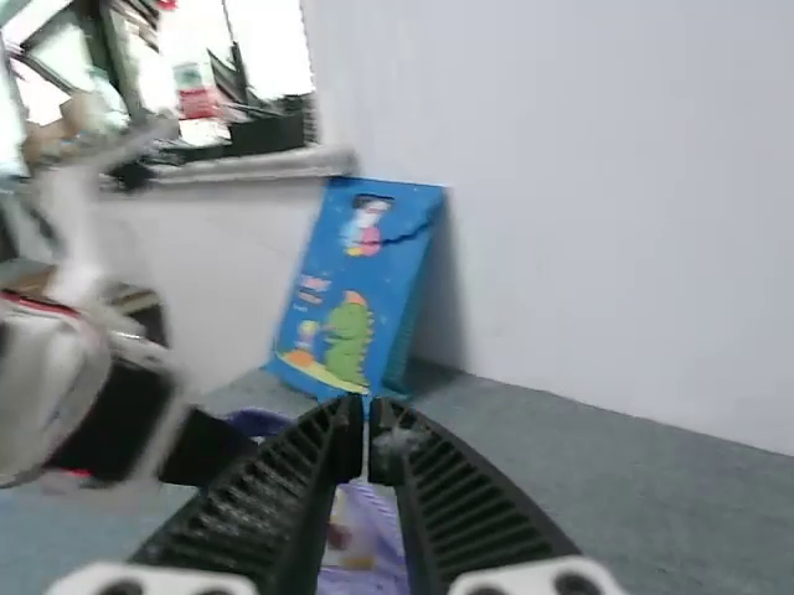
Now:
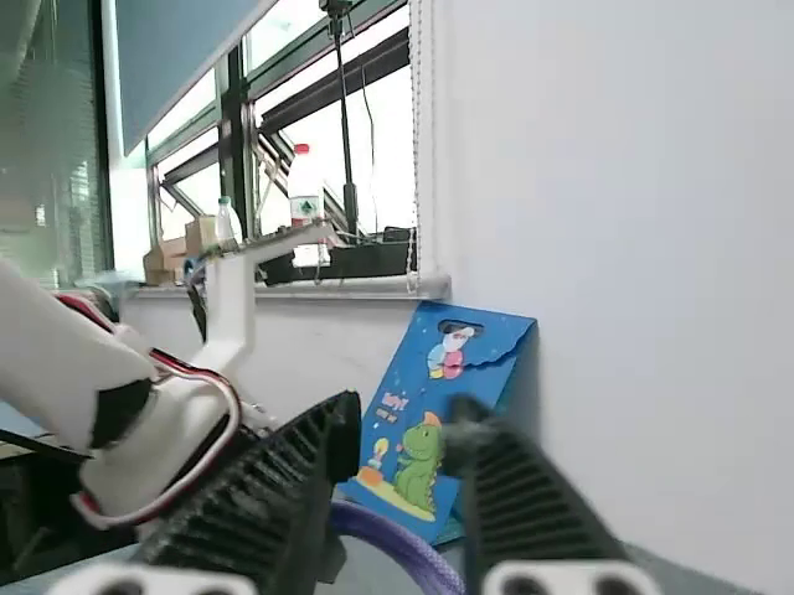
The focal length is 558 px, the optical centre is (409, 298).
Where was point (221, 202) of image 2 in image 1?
[92, 74]
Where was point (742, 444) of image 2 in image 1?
[640, 290]
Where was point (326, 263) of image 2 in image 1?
[224, 141]
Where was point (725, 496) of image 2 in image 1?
[625, 337]
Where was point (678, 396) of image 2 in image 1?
[582, 251]
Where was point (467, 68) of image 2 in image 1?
out of view
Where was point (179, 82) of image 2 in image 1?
out of view
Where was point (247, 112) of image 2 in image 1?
out of view
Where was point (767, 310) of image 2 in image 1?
[664, 161]
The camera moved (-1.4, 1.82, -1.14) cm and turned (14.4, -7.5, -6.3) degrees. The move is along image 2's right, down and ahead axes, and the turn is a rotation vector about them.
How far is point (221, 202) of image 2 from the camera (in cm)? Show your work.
In image 1: (92, 74)
Lens distortion: small
Without the rotation = (92, 74) rotated by (-14.4, 7.5, 6.3) degrees = (215, 208)
Shift in x = 215 − 221 = -6 px, too small to triangulate
Depth by eye ≈ 147.7 cm
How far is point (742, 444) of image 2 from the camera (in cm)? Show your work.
In image 1: (640, 290)
Lens distortion: small
Without the rotation = (640, 290) rotated by (-14.4, 7.5, 6.3) degrees = (733, 470)
Shift in y = 470 − 444 = 26 px
Pixels from centre = 470 − 298 = 172 px
Depth = (focal length × move down − pixels from centre × move ahead) ÷ shift = (558 × 1.82 − 172 × (-1.14)) ÷ 26 = (1015.56 − (-196.08)) ÷ 26 = 1211.64 ÷ 26 = 46.6 cm
